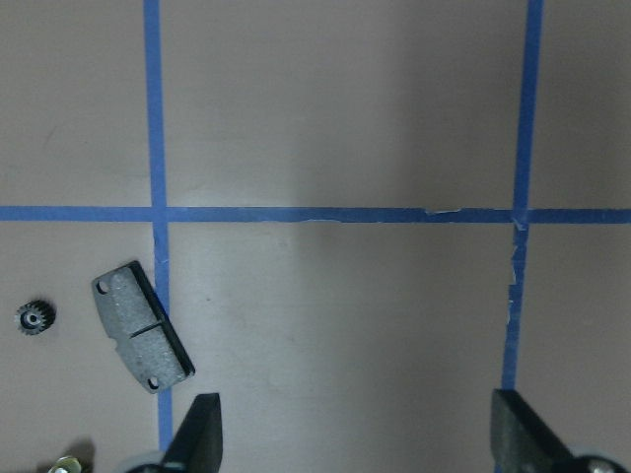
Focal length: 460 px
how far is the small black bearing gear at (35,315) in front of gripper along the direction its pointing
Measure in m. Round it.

Roughly 0.15 meters ahead of the tips.

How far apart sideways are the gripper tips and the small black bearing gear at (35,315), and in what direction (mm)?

My estimate is 204 millimeters to the left.

